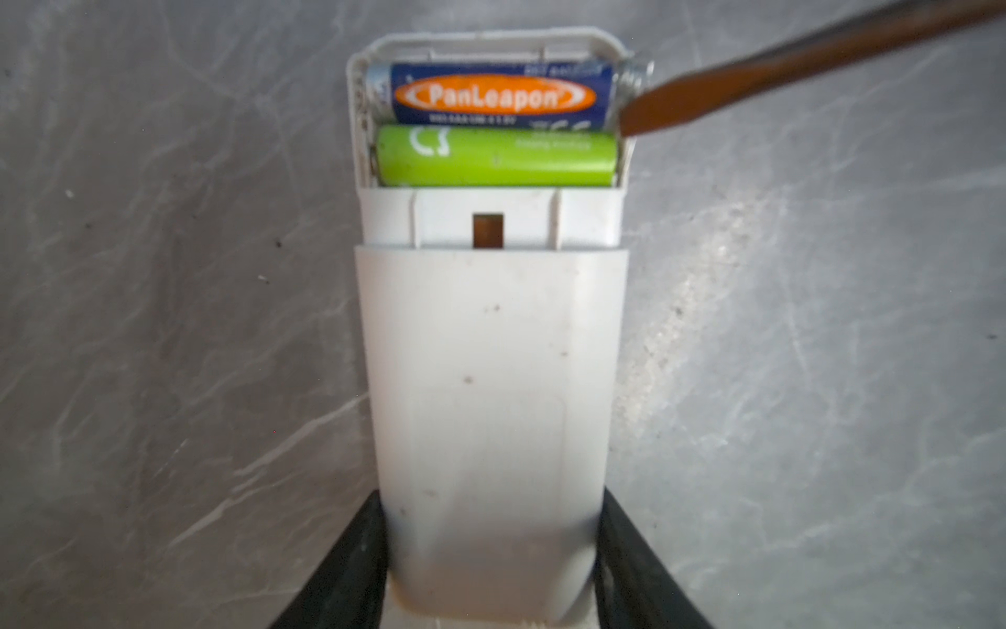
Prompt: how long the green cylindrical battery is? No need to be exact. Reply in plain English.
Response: That's around 44 mm.

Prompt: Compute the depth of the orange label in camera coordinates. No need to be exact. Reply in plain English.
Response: About 62 mm from the camera.

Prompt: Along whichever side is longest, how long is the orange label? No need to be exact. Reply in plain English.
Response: It's 36 mm long.

